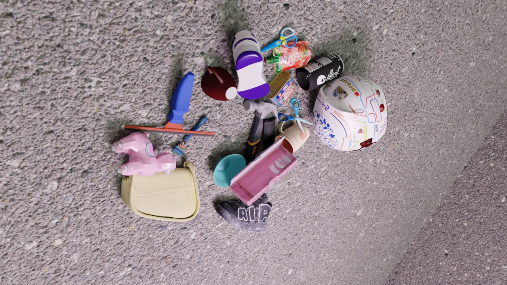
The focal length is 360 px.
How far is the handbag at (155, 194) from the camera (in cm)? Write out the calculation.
Opposite edges: (120, 191), (198, 191)
True size parallel to the image plane ≈ 22.3 cm
Apparent size = 198 - 120 = 78 px
Depth = focal length · true size / apparent size = 360 · 22.3 / 78 = 102.9 cm
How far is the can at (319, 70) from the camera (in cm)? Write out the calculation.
Opposite edges: (297, 82), (342, 60)
True size parallel to the image plane ≈ 16.2 cm
Apparent size = √((342 - 297)² + (82 - 60)²) = 50 px
Depth = focal length · true size / apparent size = 360 · 16.2 / 50 = 116.6 cm
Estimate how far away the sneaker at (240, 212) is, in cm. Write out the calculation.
Opposite edges: (219, 214), (272, 204)
True size parallel to the image plane ≈ 19.2 cm
Apparent size = √((272 - 219)² + (214 - 204)²) = 54 px
Depth = focal length · true size / apparent size = 360 · 19.2 / 54 = 128.0 cm
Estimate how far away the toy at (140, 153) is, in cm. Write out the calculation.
Opposite edges: (119, 166), (176, 166)
True size parallel to the image plane ≈ 14.6 cm
Apparent size = 176 - 119 = 57 px
Depth = focal length · true size / apparent size = 360 · 14.6 / 57 = 92.2 cm
